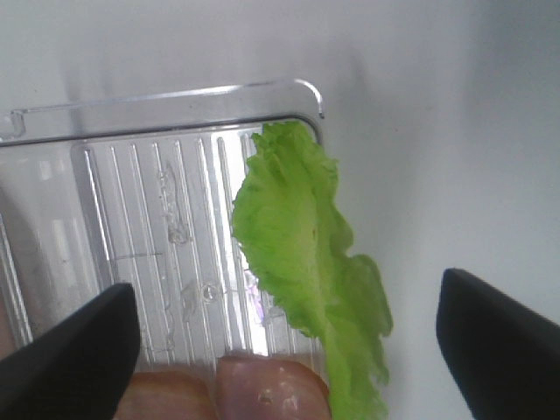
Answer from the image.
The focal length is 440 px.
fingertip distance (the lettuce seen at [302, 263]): 3.0 in
